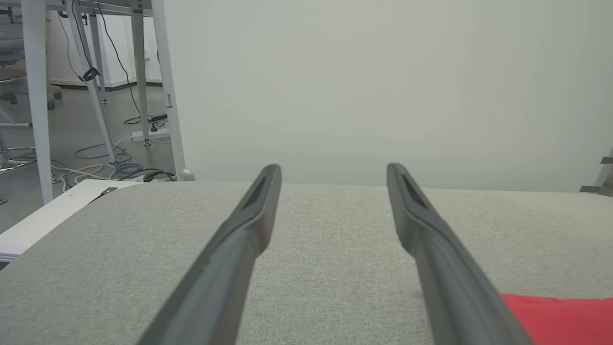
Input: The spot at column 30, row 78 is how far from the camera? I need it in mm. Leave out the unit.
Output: 821
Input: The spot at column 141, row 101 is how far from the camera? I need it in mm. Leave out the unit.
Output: 1446
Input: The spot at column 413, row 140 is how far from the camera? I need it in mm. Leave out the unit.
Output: 690
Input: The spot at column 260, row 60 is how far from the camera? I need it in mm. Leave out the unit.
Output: 631
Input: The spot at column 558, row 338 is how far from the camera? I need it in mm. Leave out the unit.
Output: 231
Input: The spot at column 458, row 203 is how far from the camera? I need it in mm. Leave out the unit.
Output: 464
